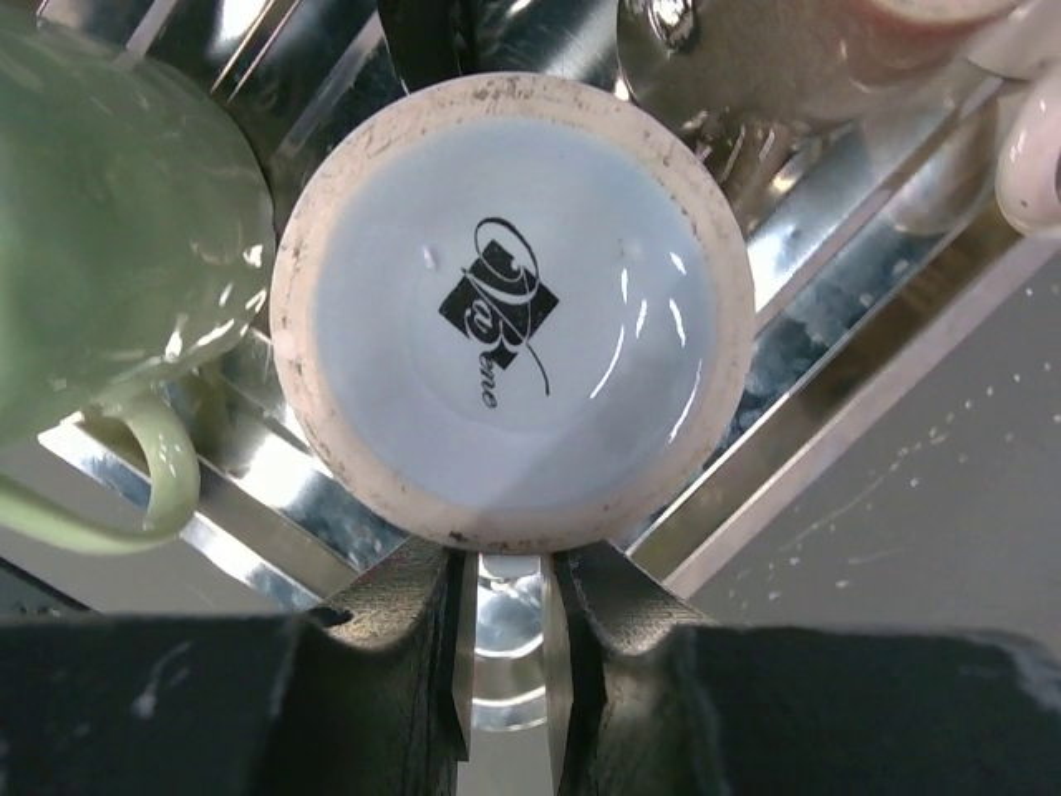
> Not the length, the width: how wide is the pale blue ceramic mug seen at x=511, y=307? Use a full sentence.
The breadth of the pale blue ceramic mug seen at x=511, y=307 is about 0.067 meters.
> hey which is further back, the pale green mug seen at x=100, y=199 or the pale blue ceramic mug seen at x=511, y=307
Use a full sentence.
Between the pale green mug seen at x=100, y=199 and the pale blue ceramic mug seen at x=511, y=307, the more distant from the lens is the pale green mug.
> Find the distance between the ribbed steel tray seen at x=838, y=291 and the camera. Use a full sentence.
From the viewpoint of this photo, the ribbed steel tray seen at x=838, y=291 is 0.184 meters away.
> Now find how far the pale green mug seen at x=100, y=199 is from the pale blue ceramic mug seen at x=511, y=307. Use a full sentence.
As the crow flies, the pale blue ceramic mug seen at x=511, y=307 to the pale green mug seen at x=100, y=199 is 0.077 meters.
